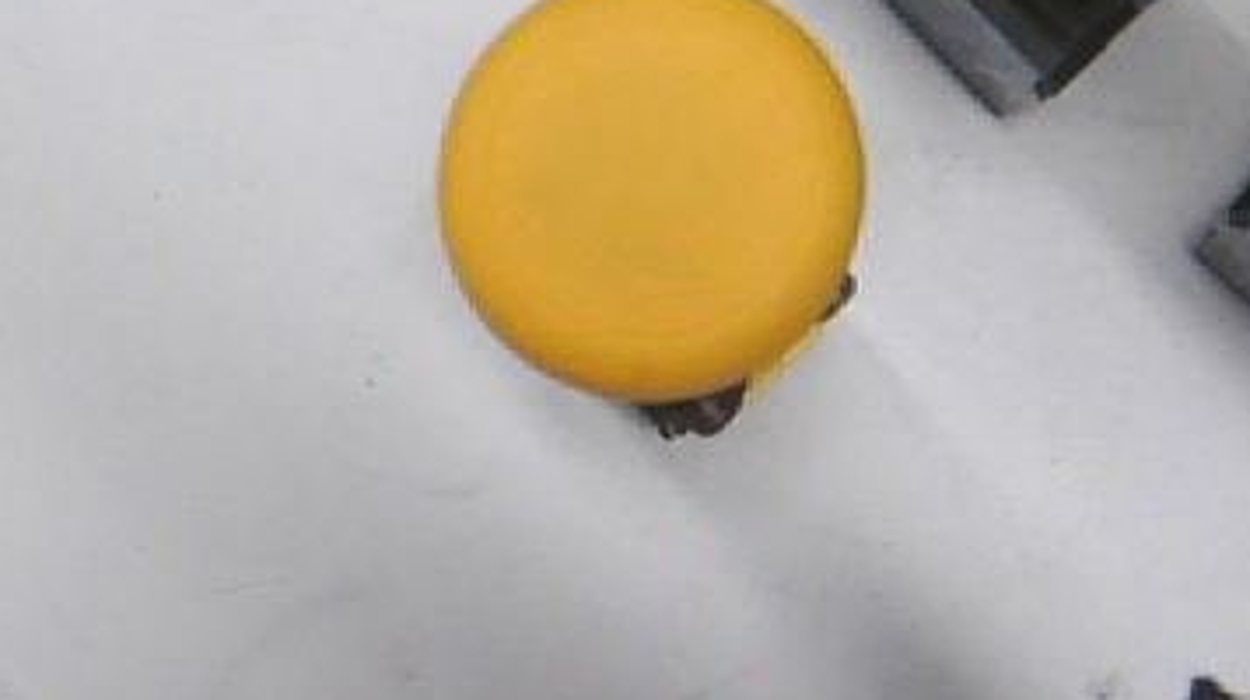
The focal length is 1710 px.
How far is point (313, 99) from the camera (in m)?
0.227
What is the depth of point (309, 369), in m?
0.226
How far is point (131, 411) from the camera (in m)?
0.227
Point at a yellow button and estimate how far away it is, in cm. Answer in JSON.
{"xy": [653, 176], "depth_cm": 14.9}
